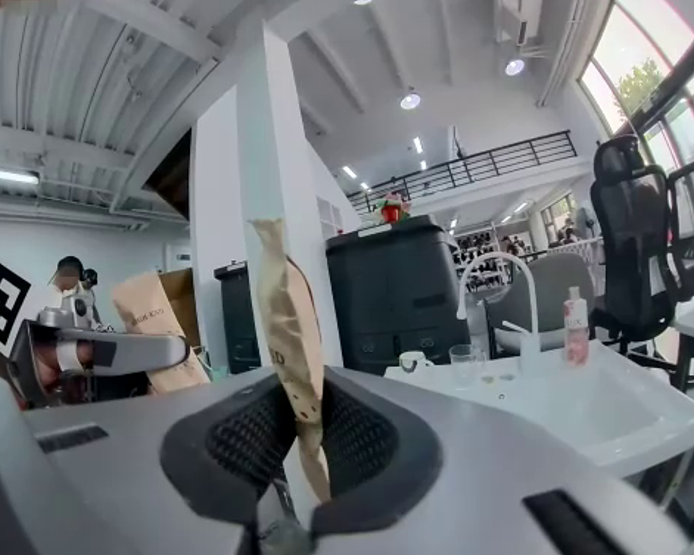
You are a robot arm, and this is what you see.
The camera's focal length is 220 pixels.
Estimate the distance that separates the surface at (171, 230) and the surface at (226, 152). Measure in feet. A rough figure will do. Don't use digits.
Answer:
nine feet
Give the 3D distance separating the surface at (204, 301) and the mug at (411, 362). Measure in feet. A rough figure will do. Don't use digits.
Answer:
four feet
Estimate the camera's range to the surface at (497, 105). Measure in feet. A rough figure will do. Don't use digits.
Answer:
fourteen feet
